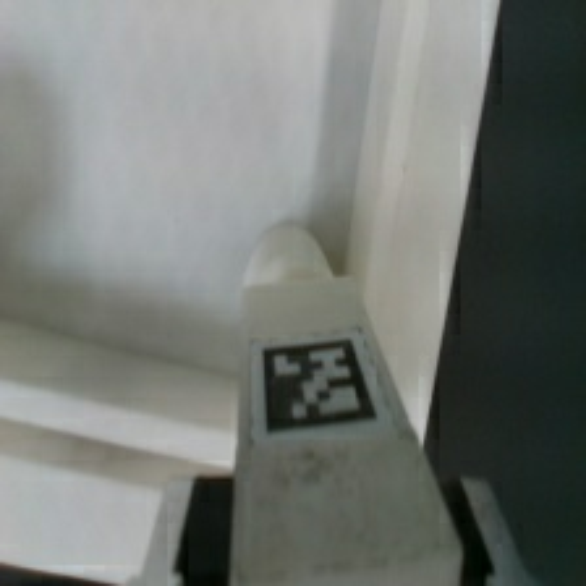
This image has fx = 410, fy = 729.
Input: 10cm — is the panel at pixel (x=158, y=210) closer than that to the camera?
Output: no
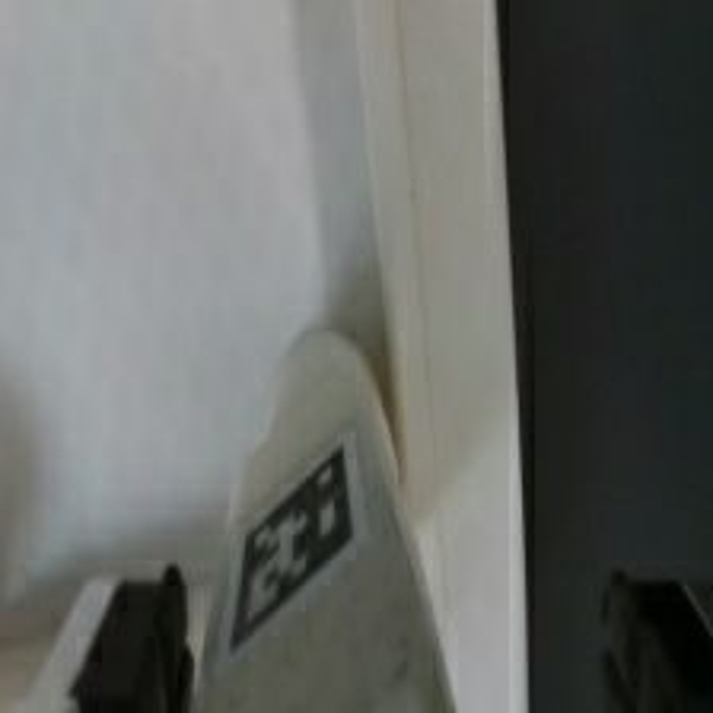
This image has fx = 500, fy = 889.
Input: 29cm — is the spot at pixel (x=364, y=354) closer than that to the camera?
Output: yes
